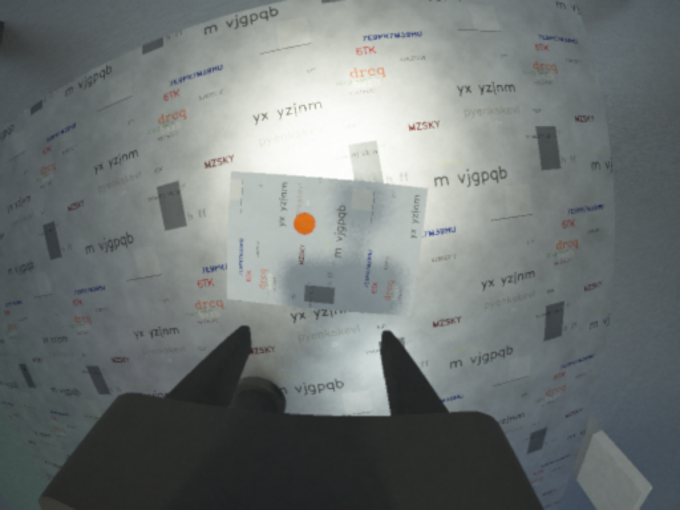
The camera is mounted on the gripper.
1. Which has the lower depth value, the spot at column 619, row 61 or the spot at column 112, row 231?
the spot at column 112, row 231
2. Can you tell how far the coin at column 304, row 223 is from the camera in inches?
15.1in
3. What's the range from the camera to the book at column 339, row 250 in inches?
15.4in
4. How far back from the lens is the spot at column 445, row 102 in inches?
15.2in
